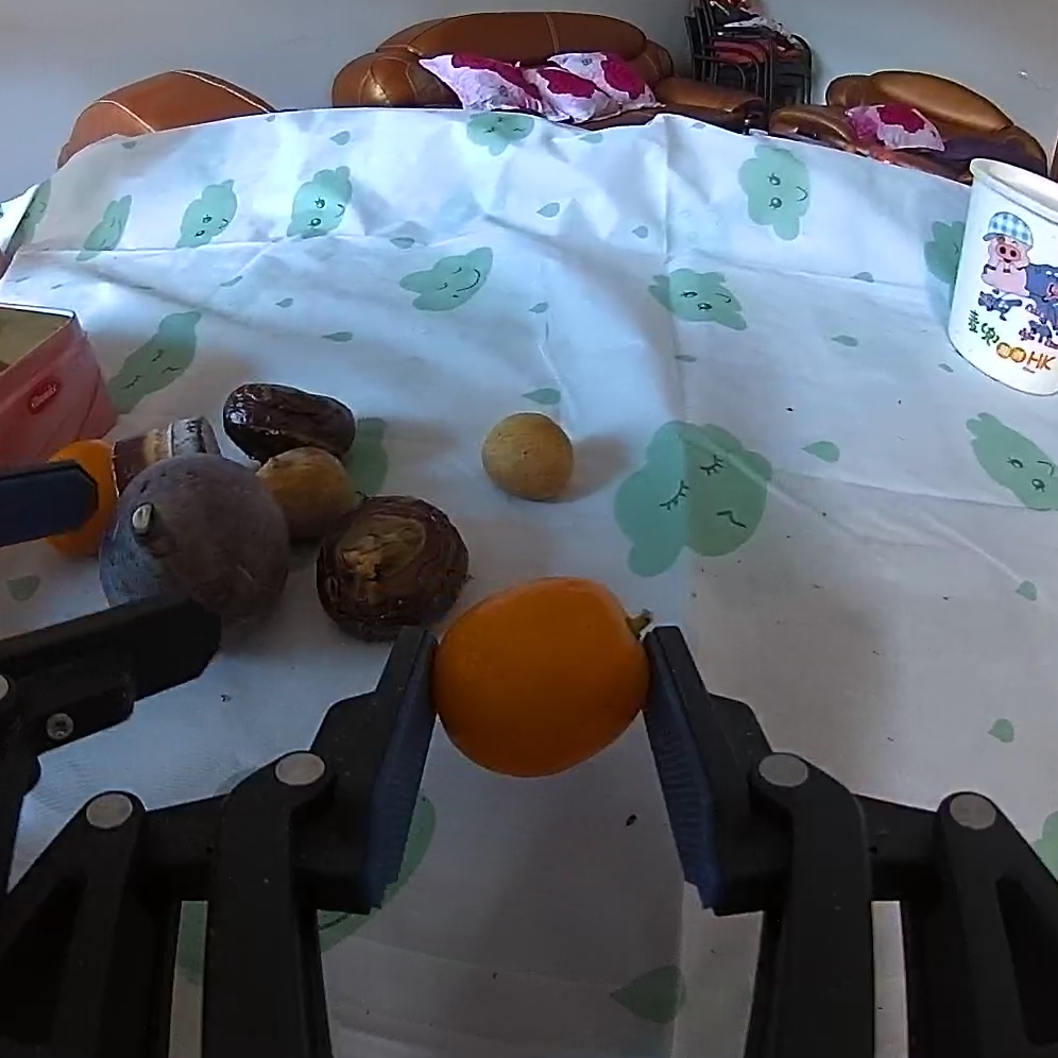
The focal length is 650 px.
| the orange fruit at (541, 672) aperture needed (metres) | 0.037 |
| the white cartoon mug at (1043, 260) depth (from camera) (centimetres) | 21.4 |
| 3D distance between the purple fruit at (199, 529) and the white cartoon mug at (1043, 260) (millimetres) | 330 |
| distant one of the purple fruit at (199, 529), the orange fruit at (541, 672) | purple fruit |
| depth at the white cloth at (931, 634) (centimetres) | 15.5 |
